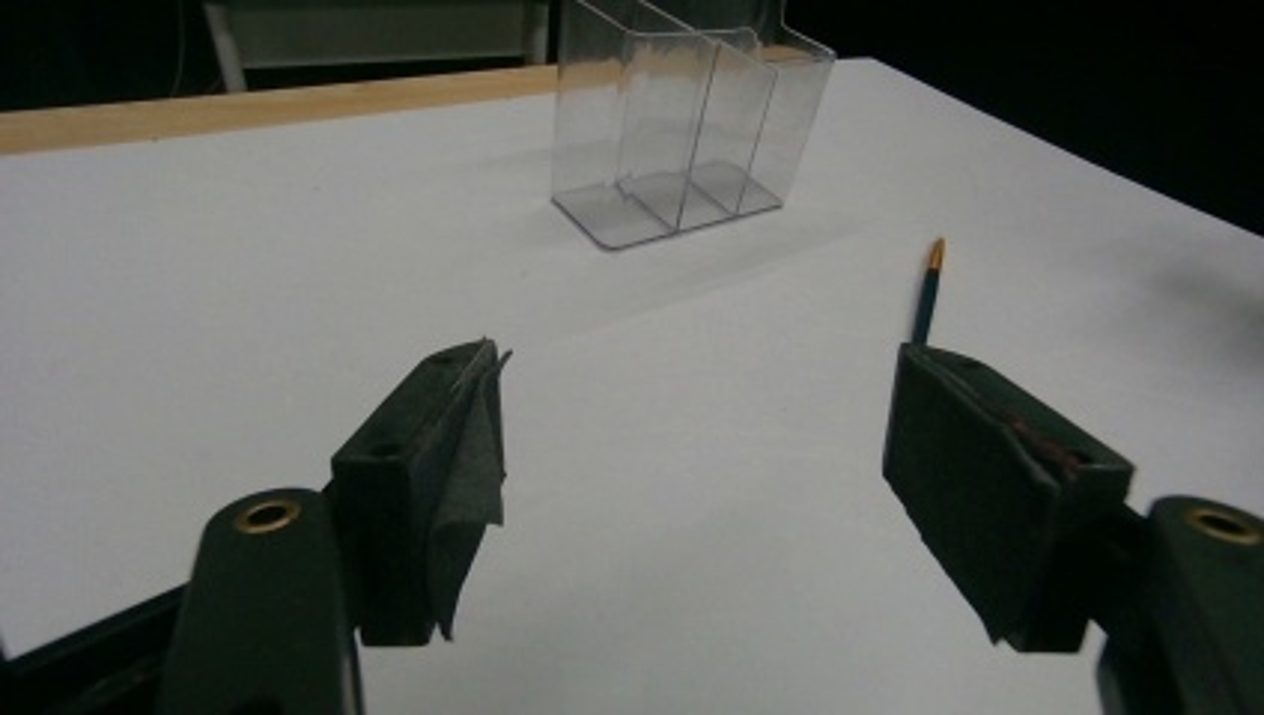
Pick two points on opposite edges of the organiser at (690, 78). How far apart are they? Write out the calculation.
Real size: about 13.3 cm
Opposite edges: (555, 123), (812, 123)
Apparent size = 812 - 555 = 257 px
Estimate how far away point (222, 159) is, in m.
0.33
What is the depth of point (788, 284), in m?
0.32
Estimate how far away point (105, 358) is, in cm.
22.1
